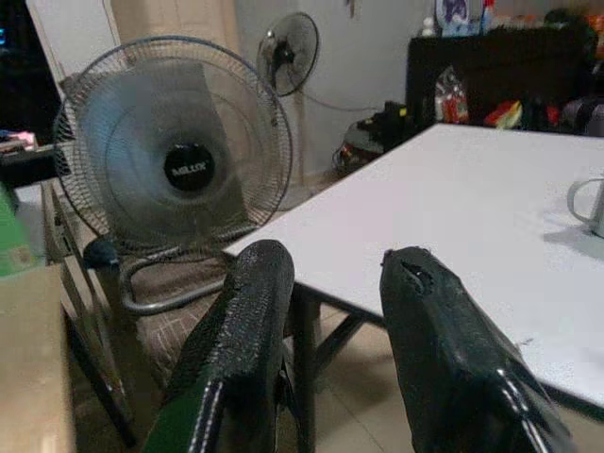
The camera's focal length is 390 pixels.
**How much more distant from the viewpoint is the point at (324, 199) than the point at (573, 390)? Use inches. No need to be exact. Digits only.**
12

**How much more distant from the viewpoint is the fan at pixel (175, 150) than the point at (378, 242)? Use inches. No need to be exact. Digits only.**
11

**How much more distant from the viewpoint is the point at (109, 408) than the point at (532, 314)? Use inches. No need to be exact. Digits only.**
18

